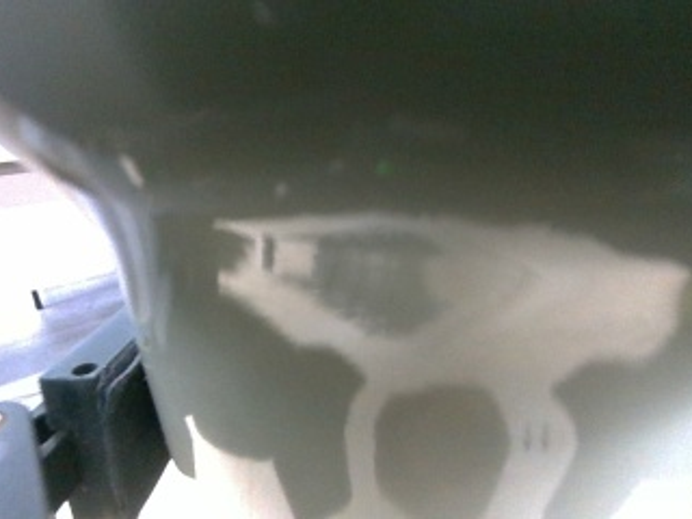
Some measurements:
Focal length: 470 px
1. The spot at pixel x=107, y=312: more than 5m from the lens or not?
Nope
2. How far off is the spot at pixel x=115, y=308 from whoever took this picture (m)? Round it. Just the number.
1.9
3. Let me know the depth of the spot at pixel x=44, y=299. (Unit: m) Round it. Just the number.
2.0
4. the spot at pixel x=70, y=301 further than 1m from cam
Yep
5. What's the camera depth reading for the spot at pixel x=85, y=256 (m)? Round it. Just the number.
1.4
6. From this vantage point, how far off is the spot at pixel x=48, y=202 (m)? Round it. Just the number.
1.3
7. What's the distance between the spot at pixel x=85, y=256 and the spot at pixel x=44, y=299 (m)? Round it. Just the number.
0.7
